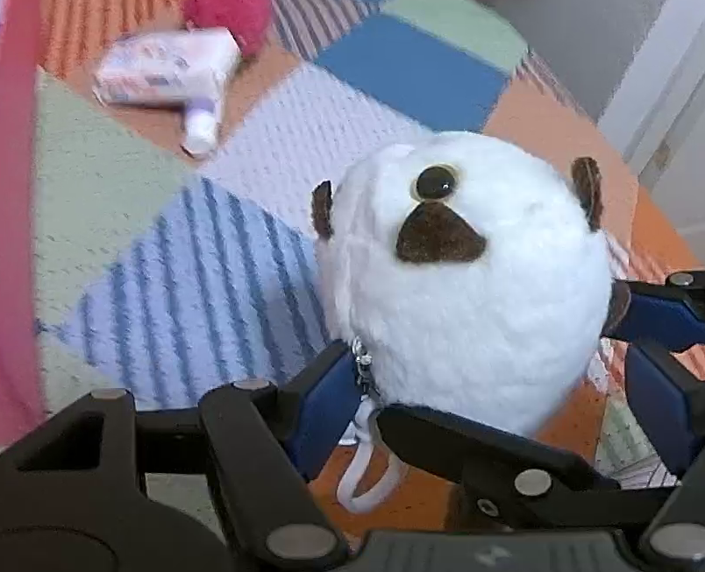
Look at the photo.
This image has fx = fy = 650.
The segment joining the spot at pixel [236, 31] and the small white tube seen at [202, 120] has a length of 2.5 inches.
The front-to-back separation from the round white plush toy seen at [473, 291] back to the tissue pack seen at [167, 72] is 8.2 inches.
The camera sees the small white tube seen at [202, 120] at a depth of 13.9 inches.
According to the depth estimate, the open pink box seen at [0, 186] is 8.5 inches from the camera.
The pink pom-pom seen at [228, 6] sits 14.6 inches from the camera.
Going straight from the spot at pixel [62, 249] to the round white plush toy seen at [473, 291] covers 9.4 inches.
